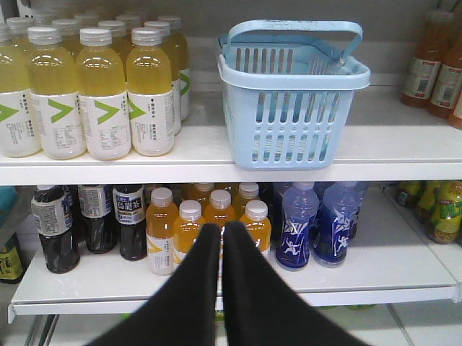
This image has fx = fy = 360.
To face the handle head-on, the hand should translate 2.0 in to the right and 2.5 in up.
To center on the basket, the arm must translate right.
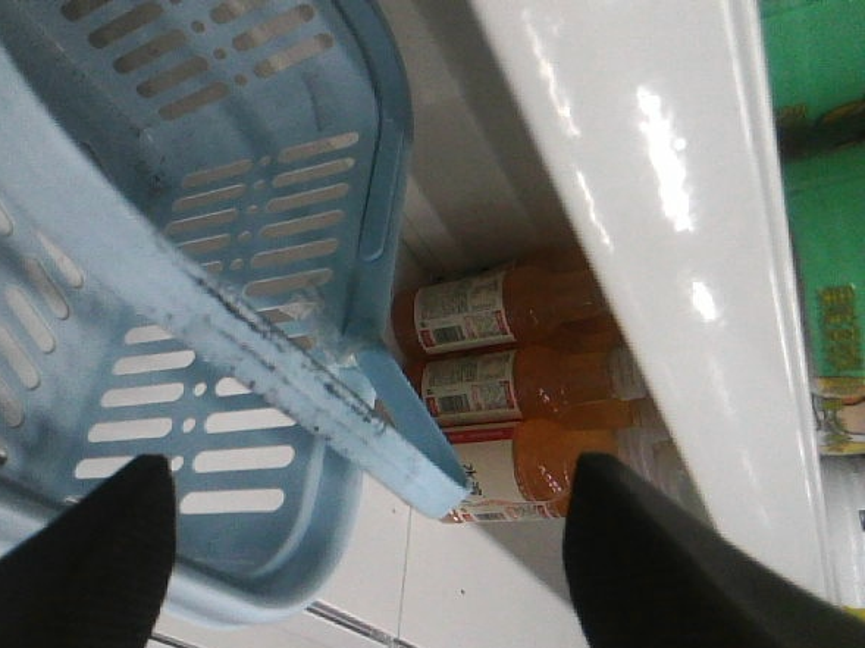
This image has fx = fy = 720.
To center on the basket, the arm must translate left.
